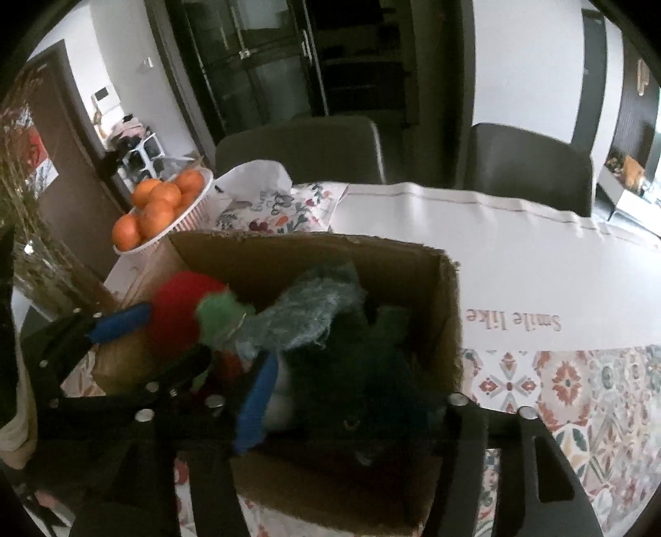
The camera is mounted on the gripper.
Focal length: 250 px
real distance pixel (x=312, y=228) to pixel (x=490, y=452)	33.7 cm.
distance from camera to pixel (x=312, y=228)	32.5 cm.
viewer distance to pixel (x=365, y=207)	40.5 cm.
measured distance pixel (x=514, y=246) to pixel (x=188, y=279)	41.9 cm.
range to pixel (x=490, y=452)	17.6 cm.
